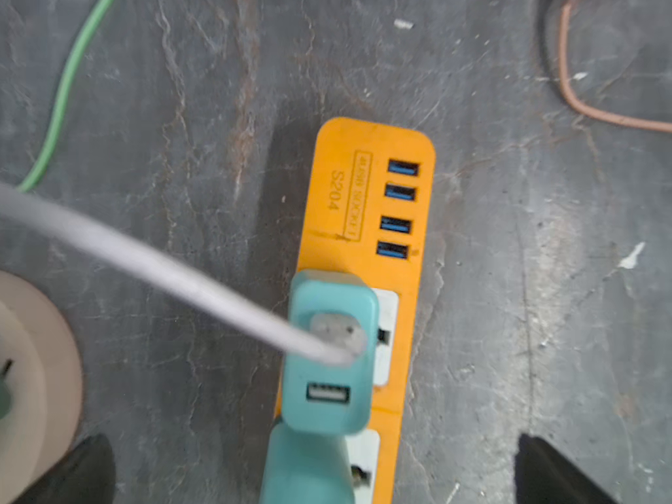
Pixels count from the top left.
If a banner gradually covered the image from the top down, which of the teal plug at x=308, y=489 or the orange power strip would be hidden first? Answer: the orange power strip
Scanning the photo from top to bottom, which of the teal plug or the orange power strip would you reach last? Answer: the teal plug
